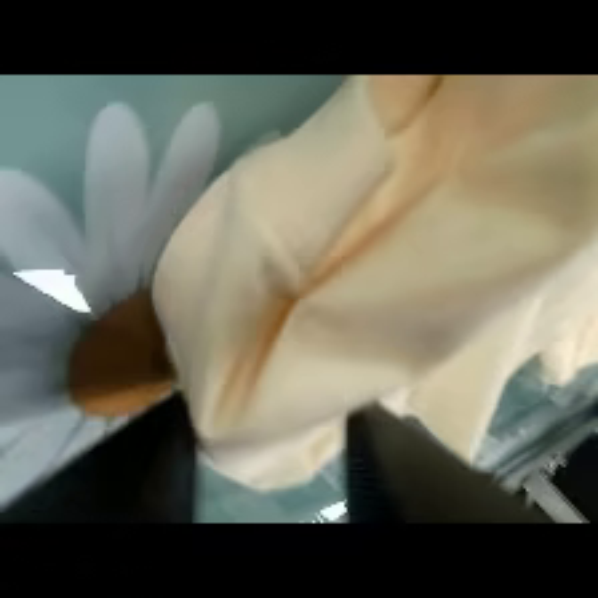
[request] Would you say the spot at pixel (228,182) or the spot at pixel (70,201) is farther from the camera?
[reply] The spot at pixel (228,182).
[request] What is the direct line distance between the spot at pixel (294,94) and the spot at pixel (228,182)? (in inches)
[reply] ~1.0 inches.
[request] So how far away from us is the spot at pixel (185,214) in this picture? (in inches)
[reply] ~5.7 inches.
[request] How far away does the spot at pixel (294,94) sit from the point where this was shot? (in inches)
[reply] ~5.7 inches.
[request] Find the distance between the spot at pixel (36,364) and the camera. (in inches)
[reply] ~5.5 inches.
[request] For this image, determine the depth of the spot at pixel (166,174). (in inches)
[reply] ~5.3 inches.
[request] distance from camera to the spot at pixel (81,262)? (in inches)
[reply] ~5.3 inches.
